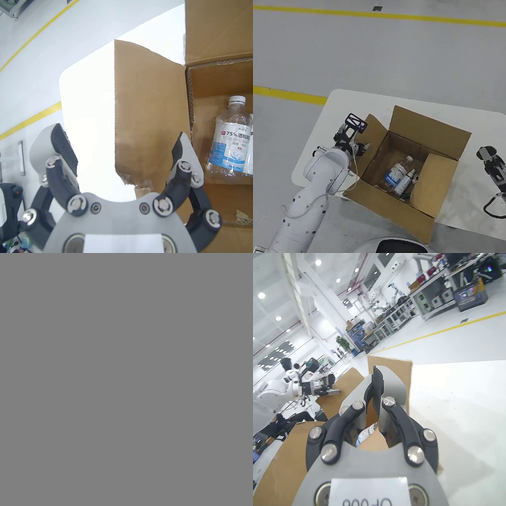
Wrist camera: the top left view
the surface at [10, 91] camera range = 1.8 m
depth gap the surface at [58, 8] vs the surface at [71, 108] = 1.1 m
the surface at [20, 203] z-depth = 1.3 m
